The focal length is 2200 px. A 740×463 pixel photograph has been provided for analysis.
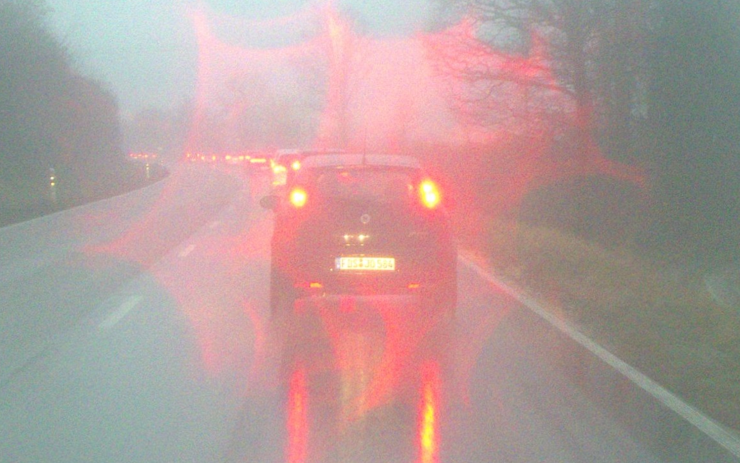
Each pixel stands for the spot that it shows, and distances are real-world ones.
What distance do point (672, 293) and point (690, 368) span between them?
6070 mm

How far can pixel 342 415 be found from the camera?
1848 centimetres

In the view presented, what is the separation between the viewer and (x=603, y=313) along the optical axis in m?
20.3

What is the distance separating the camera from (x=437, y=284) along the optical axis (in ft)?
61.0

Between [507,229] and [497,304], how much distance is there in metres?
0.64

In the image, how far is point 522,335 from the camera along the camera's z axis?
1833 cm

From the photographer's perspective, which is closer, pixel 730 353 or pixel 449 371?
pixel 730 353

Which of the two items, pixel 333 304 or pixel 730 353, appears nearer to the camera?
pixel 730 353

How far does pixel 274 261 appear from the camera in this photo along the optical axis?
18.4m

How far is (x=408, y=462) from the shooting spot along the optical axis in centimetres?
1858

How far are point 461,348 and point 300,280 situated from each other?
1473 mm

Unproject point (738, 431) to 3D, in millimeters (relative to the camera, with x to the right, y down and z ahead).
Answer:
(2002, 1078, 12019)

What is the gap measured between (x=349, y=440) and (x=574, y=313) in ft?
10.8

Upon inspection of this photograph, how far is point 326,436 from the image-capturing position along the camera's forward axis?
1847 cm

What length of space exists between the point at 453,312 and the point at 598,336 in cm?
122

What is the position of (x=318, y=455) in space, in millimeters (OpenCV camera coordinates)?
(-427, 1865, 18543)

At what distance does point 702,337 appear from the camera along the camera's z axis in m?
17.2

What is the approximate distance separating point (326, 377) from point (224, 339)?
920 millimetres

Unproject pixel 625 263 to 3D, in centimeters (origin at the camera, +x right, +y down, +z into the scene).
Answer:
(320, 40, 2765)

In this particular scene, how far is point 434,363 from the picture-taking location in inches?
729
